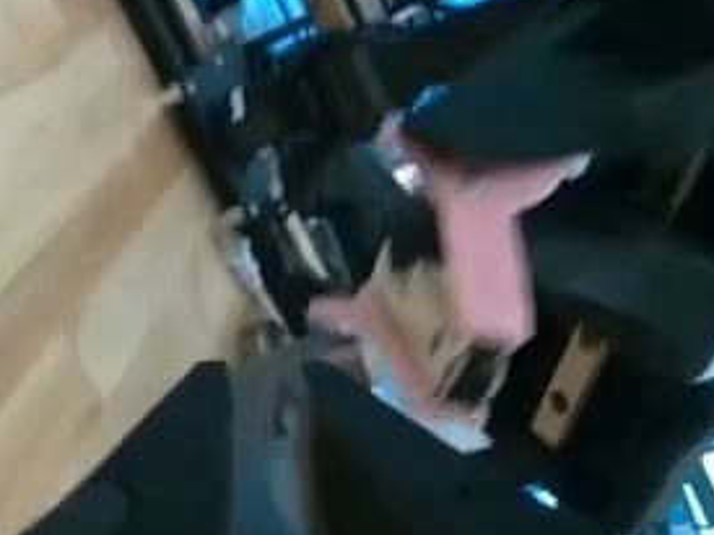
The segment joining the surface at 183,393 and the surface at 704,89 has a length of 11 centimeters.
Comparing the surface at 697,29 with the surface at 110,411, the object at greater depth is the surface at 110,411.
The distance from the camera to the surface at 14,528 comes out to 31 centimeters.
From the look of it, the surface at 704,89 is 16 centimeters from the camera.
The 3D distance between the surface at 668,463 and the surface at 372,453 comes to 15 centimeters.
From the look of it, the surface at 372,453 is 8 centimeters from the camera.
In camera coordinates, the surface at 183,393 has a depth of 9 centimeters.
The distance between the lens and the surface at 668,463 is 21 centimeters.
